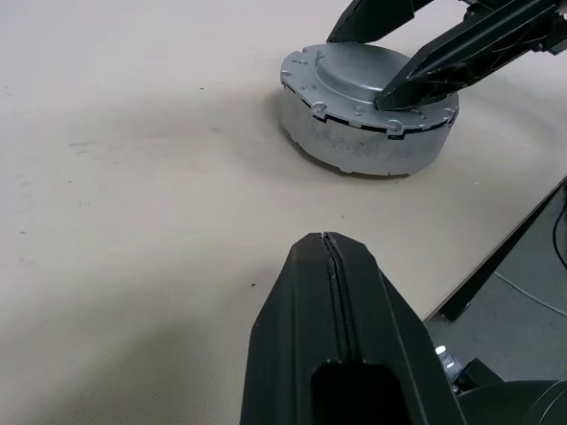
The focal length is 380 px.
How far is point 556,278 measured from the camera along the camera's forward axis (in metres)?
0.993

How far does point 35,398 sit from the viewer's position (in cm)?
10.3

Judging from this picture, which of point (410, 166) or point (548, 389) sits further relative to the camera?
point (548, 389)

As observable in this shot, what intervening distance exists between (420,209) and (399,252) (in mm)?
30

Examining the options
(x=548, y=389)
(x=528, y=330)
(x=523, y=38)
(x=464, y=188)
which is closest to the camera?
(x=523, y=38)

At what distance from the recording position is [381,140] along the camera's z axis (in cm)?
16.4

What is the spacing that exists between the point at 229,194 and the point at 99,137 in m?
0.072

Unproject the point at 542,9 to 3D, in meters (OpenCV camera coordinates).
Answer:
(0.098, -0.077, 0.139)

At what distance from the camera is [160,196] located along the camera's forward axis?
6.28 inches

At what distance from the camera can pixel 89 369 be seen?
0.109 m

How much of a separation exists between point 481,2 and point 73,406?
226mm

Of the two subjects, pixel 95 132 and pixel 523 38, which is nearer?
pixel 523 38

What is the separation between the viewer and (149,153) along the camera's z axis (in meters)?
0.178

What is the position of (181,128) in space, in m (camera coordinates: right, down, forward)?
(-0.052, -0.043, 0.194)

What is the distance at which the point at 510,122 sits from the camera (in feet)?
0.756

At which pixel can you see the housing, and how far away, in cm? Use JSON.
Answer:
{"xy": [364, 144], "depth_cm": 16.7}

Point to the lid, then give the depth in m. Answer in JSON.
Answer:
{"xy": [367, 83], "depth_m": 0.168}

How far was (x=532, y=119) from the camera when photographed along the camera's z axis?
0.774 feet

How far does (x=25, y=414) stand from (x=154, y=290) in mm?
47
